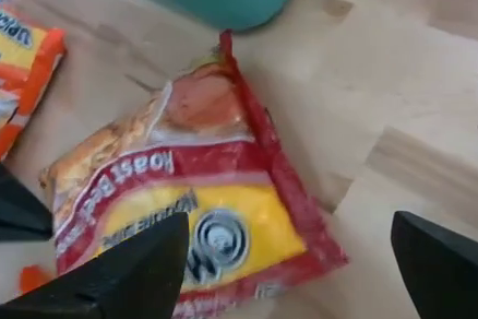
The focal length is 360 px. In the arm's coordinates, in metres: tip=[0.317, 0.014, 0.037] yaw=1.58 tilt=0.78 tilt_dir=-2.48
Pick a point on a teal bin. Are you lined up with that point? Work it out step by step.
Teal bin: at (235, 2)
Spot straight below the gripper: (350, 240)
Offset right in the picture ≈ -0.037 m
Offset up in the picture ≈ 0.103 m
Picture right, in the arm's axes = (cos(yaw), sin(yaw)) = (cos(1.58), sin(1.58)) = (-0.009, 1.000)
Picture up, in the arm's axes = (-sin(yaw), cos(yaw)) = (-1.000, -0.009)
Move = offset right * picture right + offset up * picture up = -0.037 * (-0.009, 1.000) + 0.103 * (-1.000, -0.009) = (-0.103, -0.038) m
Goal = tip + move = (0.317, 0.014) + (-0.103, -0.038) = (0.214, -0.024) m
Distance to move = sqrt((-0.103)^2 + (-0.038)^2) = 0.110 m
Lined up (within 0.02 m)? 0.110 >= 0.02, so no
